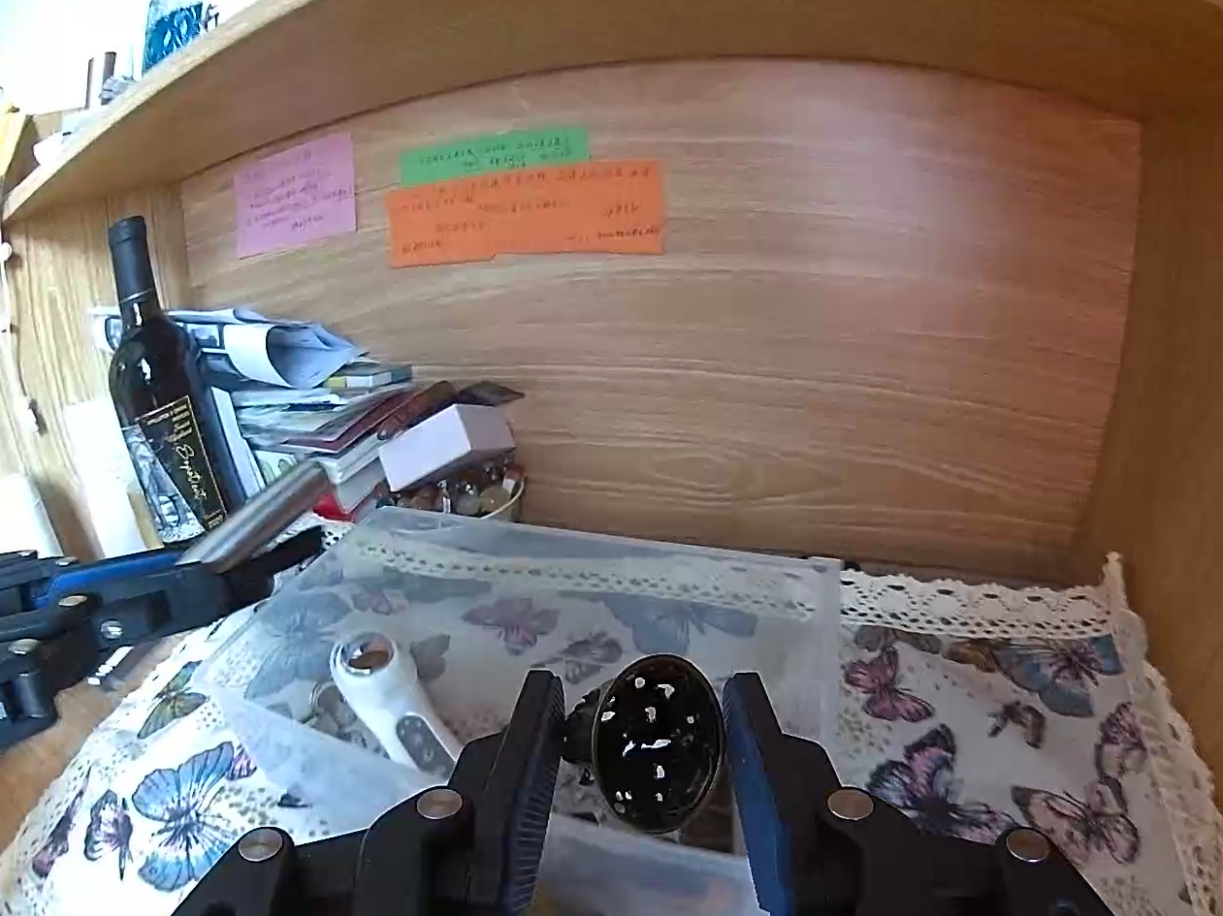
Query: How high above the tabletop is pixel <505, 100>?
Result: It's 30.4 cm up.
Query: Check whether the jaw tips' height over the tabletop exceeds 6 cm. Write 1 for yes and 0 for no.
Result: 1.
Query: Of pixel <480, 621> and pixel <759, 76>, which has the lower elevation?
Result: It's pixel <480, 621>.
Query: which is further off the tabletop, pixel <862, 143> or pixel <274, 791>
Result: It's pixel <862, 143>.
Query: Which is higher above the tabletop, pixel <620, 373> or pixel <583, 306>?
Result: Pixel <583, 306> is higher.
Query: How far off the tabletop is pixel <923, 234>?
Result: Its height is 21.5 cm.
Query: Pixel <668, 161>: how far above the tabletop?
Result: It's 25.1 cm up.
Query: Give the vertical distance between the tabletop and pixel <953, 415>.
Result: Its height is 9.9 cm.
